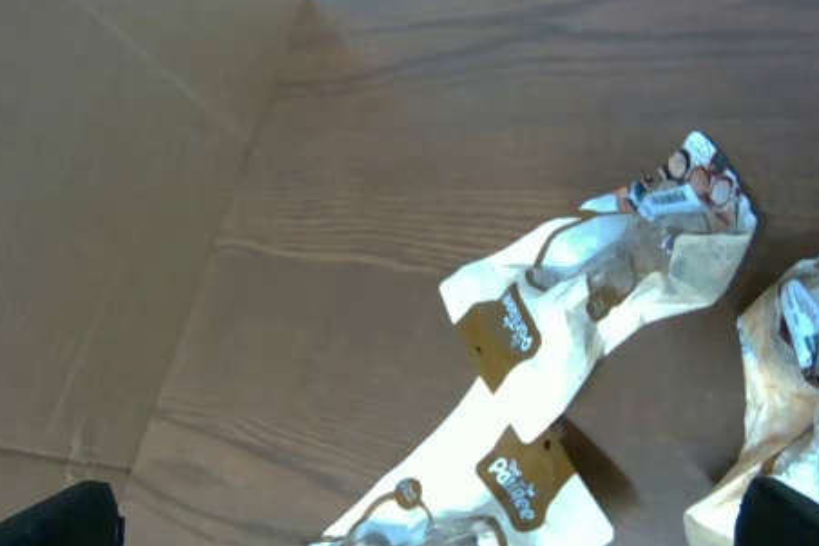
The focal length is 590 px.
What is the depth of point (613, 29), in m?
0.507
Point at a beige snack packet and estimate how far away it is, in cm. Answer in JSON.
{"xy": [624, 263], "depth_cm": 39.7}
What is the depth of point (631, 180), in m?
0.450
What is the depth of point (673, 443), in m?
0.376
